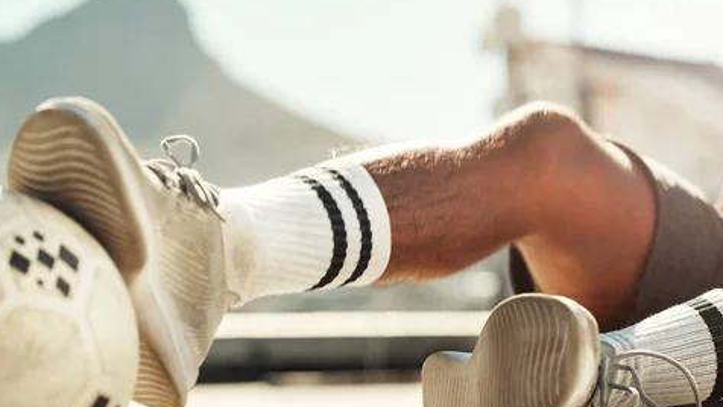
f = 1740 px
Q: How wide should I open the fingers to get around the dirty white shoe at pixel (x=135, y=231) (meters)?
A: 0.10 m
Q: Camera-to-white sock at pixel (x=714, y=347) range (meters)?
A: 1.59 m
